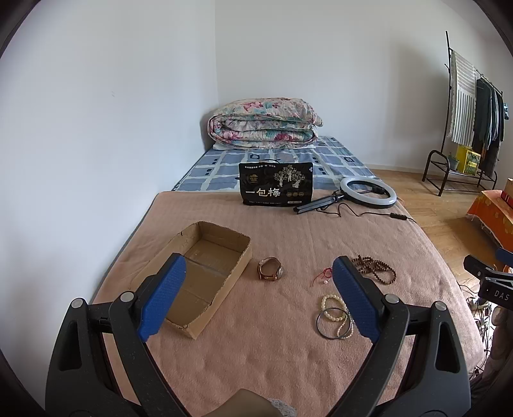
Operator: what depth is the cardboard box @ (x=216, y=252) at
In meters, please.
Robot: Close to 0.48 meters.
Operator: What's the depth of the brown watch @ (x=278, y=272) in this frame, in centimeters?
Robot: Close to 41 centimeters.
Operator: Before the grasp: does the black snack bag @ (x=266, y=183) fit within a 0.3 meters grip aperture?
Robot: Yes
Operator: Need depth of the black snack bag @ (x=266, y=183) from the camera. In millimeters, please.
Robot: Estimated at 633 millimeters.
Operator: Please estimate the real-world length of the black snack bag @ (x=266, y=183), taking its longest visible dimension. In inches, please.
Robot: Probably 9 inches.
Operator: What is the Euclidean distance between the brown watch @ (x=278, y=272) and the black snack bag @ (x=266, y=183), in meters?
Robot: About 0.31 meters, straight-line.
